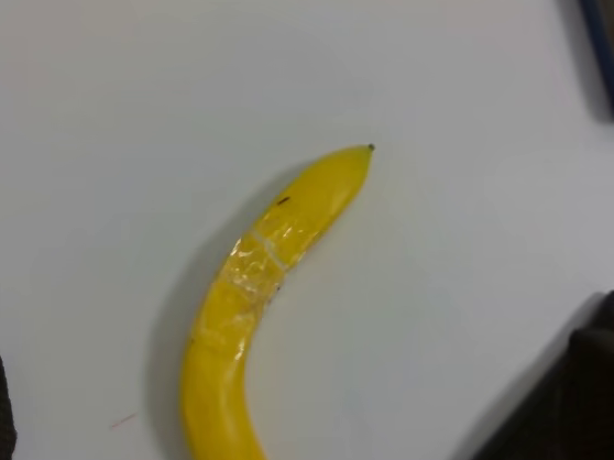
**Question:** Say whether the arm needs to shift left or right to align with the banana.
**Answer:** Confirmed: left.

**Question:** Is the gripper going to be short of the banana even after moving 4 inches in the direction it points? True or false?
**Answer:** True

